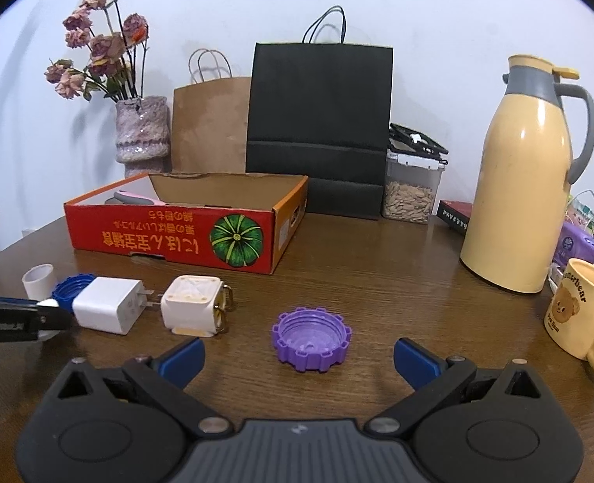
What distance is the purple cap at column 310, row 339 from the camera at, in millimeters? approximately 193 millimeters
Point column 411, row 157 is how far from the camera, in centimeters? approximately 46.5 centimeters
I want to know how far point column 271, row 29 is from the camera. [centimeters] approximately 51.5 centimeters
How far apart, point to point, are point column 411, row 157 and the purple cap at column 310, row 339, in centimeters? approximately 39.6 centimeters
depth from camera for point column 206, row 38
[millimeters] approximately 539 millimeters
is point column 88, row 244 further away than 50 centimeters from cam no
